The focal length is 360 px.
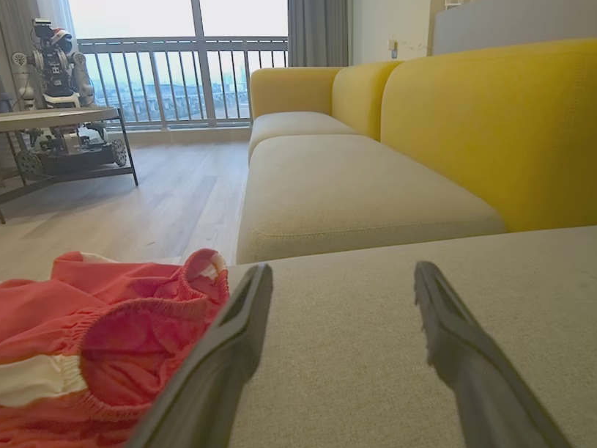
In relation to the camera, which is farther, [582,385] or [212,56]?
[212,56]

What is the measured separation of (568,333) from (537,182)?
0.499 metres

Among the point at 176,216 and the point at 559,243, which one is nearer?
the point at 559,243

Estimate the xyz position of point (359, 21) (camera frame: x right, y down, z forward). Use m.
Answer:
(0.521, -1.713, 3.055)

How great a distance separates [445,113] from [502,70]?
265 mm

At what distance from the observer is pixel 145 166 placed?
2887 millimetres

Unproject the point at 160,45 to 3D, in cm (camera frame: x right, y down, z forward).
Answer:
(-134.1, -175.4, 375.8)

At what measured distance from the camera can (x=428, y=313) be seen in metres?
0.086

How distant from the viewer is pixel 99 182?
2.513m

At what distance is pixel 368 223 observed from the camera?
0.707 meters

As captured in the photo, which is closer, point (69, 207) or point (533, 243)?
point (533, 243)

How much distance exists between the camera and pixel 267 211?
30.38 inches

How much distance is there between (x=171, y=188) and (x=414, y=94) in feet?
5.236

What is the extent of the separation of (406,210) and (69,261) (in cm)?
59.1

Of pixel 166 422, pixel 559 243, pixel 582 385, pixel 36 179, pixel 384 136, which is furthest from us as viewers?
pixel 36 179

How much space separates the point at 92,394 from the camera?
0.709 feet

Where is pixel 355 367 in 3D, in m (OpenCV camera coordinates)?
(0.048, 0.120, 0.291)

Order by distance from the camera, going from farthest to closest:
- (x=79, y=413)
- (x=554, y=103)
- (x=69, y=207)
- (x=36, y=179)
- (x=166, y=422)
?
(x=36, y=179)
(x=69, y=207)
(x=554, y=103)
(x=79, y=413)
(x=166, y=422)

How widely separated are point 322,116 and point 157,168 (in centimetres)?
131.5

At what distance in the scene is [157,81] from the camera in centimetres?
386.3

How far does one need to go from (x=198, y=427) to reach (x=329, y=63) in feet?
12.902

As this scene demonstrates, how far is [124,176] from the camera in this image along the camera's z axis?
2643mm

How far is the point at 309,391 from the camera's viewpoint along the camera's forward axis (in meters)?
0.274
